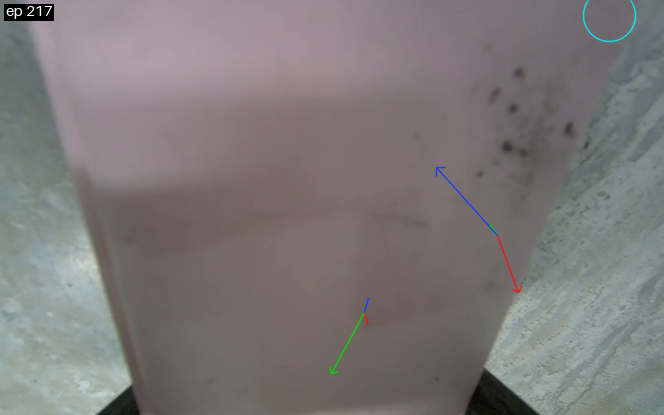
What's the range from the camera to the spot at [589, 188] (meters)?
~0.103 meters

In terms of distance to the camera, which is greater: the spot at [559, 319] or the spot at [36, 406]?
the spot at [559, 319]

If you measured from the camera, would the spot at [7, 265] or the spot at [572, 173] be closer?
the spot at [7, 265]

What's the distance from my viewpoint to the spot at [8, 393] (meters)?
~0.085 meters

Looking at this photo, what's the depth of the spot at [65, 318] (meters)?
~0.080 meters

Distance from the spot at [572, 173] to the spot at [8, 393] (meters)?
~0.199 meters

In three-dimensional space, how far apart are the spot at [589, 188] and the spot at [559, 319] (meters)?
~0.056 meters

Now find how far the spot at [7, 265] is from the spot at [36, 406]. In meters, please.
~0.057 meters

